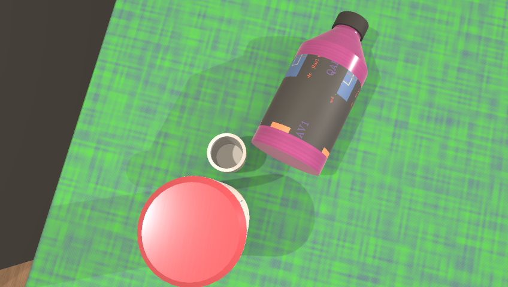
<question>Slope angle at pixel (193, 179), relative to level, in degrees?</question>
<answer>44 deg</answer>
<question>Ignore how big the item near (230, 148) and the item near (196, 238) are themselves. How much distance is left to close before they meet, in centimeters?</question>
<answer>0.9 cm</answer>
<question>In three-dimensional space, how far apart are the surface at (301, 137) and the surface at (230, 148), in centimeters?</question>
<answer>8.6 cm</answer>
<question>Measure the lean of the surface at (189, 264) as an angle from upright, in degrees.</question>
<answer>90 deg</answer>
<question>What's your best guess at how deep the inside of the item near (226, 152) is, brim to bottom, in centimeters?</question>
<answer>3.8 cm</answer>
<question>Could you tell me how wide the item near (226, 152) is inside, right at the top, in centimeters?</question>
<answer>2.8 cm</answer>
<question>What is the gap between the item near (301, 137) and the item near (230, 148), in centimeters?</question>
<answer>0.7 cm</answer>
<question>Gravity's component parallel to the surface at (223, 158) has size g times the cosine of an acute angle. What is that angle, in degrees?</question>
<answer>90 deg</answer>
